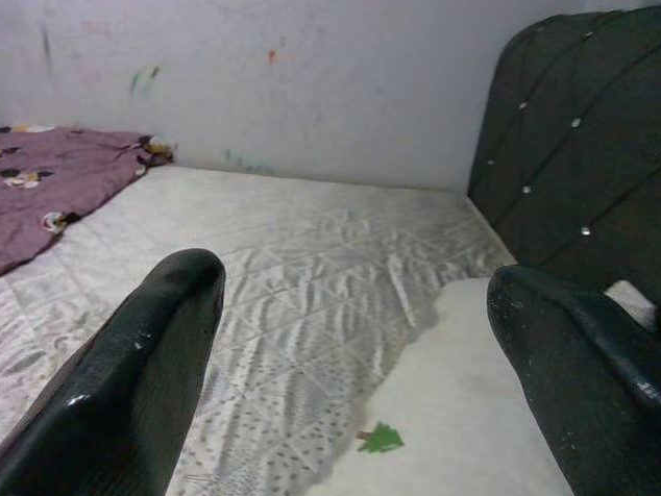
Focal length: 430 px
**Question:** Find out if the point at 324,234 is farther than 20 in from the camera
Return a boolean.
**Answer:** true

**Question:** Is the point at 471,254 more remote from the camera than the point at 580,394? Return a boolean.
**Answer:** true

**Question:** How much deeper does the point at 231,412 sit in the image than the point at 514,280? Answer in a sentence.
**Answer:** My estimate is 18.8 in.

